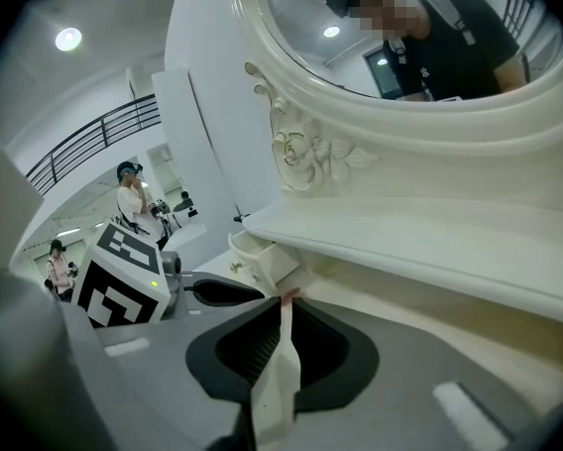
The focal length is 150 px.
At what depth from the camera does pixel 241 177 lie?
0.696 m

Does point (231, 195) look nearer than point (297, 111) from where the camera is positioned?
No

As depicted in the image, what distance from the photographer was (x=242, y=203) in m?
0.870

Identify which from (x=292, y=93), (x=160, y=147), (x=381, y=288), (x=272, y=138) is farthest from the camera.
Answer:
(x=160, y=147)

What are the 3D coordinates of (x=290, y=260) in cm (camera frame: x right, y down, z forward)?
(1.4, 5.3, 22.6)

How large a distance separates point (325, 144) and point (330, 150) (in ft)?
0.042

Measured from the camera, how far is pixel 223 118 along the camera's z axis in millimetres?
559

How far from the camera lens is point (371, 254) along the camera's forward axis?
9.5cm

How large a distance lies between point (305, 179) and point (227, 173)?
2.382 feet

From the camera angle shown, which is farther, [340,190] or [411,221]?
[340,190]

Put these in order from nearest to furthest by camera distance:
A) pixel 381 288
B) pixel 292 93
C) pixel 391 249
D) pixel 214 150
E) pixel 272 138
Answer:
pixel 391 249 → pixel 381 288 → pixel 292 93 → pixel 272 138 → pixel 214 150

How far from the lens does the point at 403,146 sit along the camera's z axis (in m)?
0.116

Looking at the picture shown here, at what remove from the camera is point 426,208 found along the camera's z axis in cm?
11.4

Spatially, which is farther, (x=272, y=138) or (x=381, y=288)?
(x=272, y=138)

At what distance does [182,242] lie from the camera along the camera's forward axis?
905mm

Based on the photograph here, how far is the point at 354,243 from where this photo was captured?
0.365 feet

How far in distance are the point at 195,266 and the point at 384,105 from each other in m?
1.142

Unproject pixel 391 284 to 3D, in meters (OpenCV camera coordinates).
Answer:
(0.133, 0.073, 0.150)

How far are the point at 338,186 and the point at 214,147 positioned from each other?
0.901m

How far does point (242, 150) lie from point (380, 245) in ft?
1.945

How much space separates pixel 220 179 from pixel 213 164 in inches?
4.44

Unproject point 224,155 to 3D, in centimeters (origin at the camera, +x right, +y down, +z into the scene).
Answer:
(-31.2, -38.3, 75.1)

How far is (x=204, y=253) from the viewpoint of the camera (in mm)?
951
